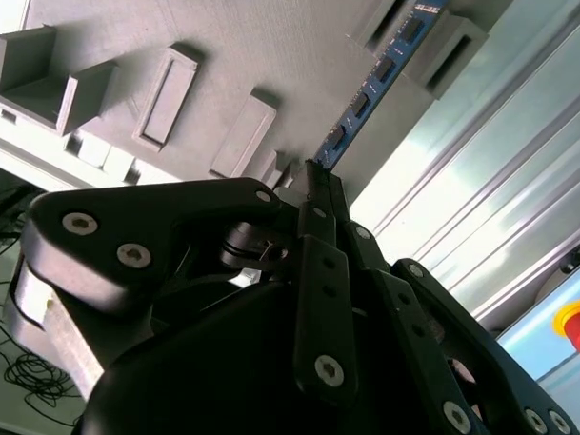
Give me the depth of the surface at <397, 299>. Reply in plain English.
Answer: It's 92 millimeters away.
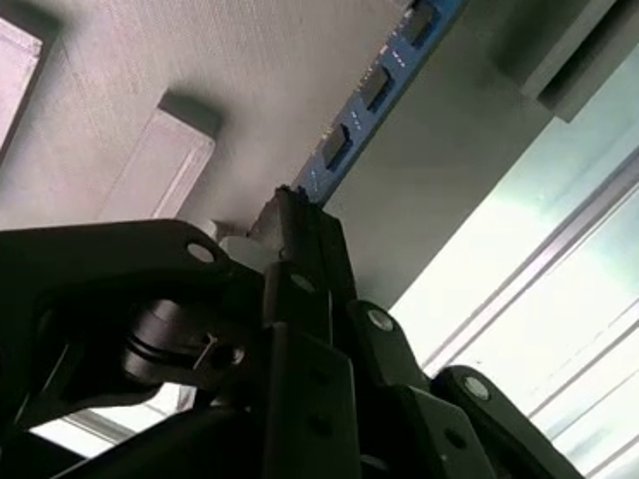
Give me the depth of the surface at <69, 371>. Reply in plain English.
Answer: It's 98 millimeters away.
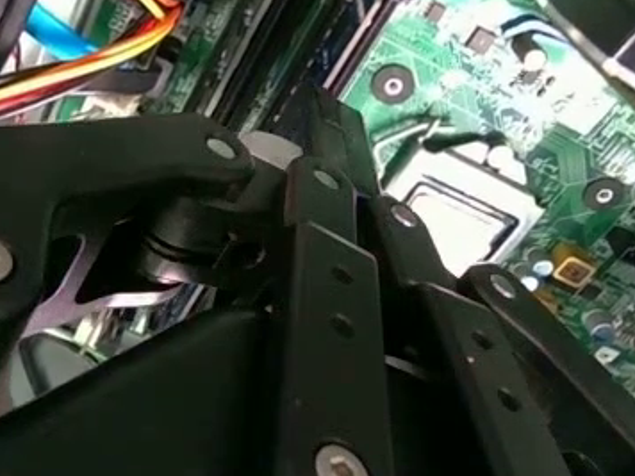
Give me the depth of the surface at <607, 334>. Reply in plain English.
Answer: It's 243 millimeters away.
